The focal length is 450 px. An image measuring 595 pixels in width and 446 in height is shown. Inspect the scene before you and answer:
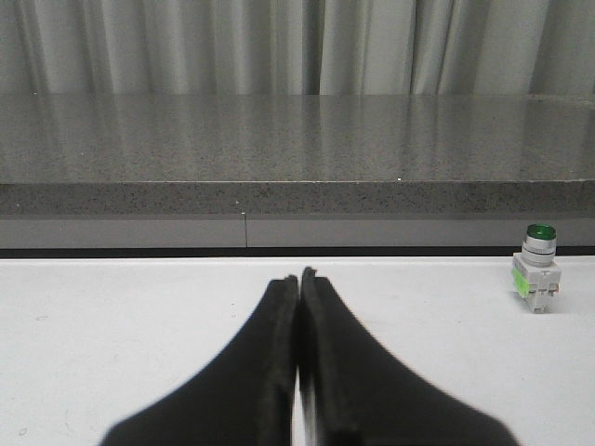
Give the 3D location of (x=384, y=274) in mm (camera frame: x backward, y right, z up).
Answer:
(-507, 96, -80)

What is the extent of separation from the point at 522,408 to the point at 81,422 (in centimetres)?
31.6

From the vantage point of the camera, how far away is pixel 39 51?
1.055 metres

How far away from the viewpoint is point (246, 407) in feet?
0.209

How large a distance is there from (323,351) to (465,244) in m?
0.501

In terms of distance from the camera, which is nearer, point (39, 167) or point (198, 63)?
point (39, 167)

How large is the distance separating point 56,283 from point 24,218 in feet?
0.311

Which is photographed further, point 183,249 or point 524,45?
point 524,45

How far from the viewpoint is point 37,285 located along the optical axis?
1.599ft

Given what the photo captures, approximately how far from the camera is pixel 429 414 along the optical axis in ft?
0.202

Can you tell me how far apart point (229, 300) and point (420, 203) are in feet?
0.772

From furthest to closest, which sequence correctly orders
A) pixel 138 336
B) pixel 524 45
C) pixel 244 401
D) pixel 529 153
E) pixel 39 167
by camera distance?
1. pixel 524 45
2. pixel 529 153
3. pixel 39 167
4. pixel 138 336
5. pixel 244 401

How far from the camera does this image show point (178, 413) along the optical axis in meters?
0.062

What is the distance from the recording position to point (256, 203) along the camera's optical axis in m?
0.514

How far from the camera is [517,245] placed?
0.543m

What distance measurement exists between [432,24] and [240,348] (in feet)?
3.475

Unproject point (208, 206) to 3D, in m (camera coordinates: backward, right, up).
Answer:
(-0.516, -0.101, -0.005)

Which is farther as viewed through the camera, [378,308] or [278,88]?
[278,88]

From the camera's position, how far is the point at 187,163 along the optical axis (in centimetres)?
57.0

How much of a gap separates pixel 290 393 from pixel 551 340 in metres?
0.401

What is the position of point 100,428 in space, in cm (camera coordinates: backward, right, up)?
(-31.8, -13.7, -15.7)

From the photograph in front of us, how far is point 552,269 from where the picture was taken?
16.63 inches

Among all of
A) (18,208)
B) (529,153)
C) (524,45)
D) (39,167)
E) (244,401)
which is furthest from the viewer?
(524,45)
